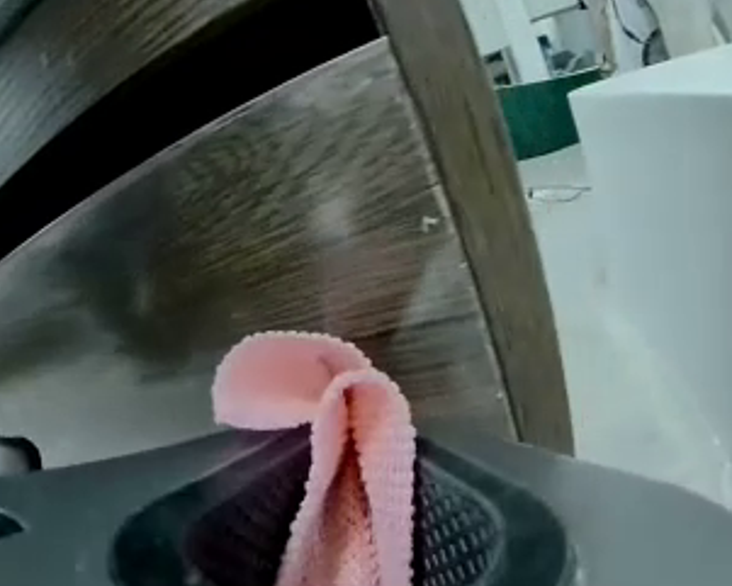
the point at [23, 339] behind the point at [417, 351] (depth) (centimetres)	4
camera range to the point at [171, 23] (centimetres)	8
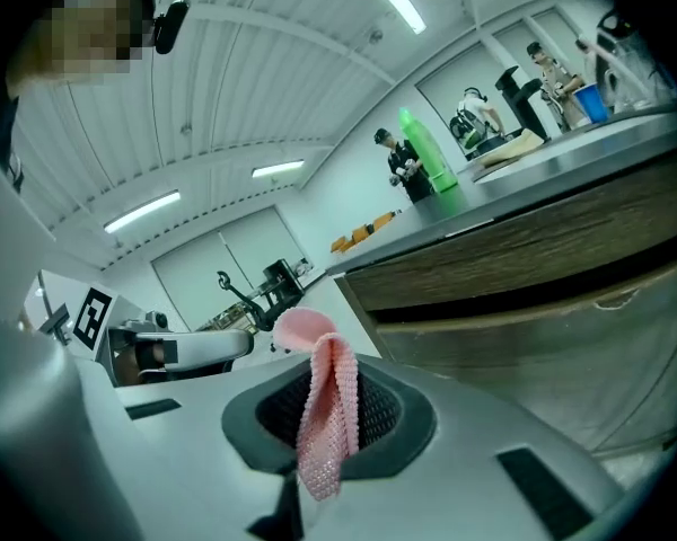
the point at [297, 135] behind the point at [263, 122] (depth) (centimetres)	73
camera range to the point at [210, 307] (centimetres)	318
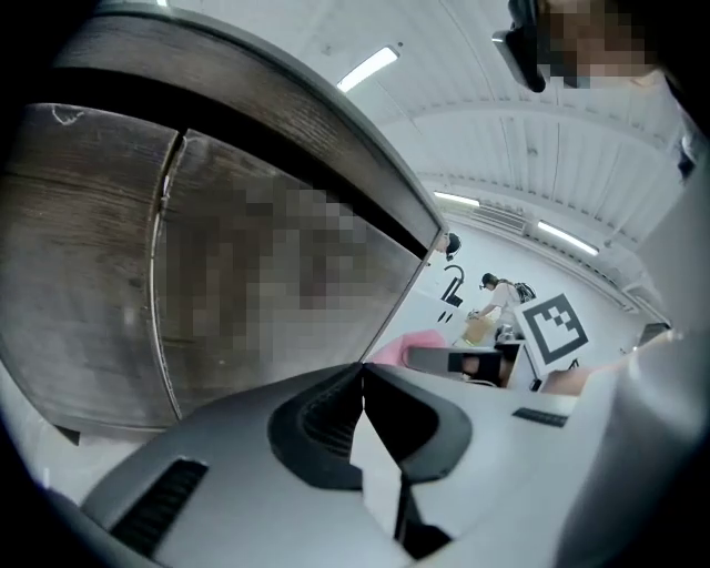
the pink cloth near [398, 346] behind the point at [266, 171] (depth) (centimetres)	8
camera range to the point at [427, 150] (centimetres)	257
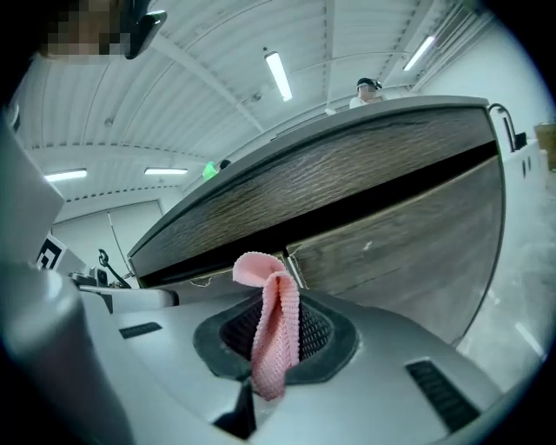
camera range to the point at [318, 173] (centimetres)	10
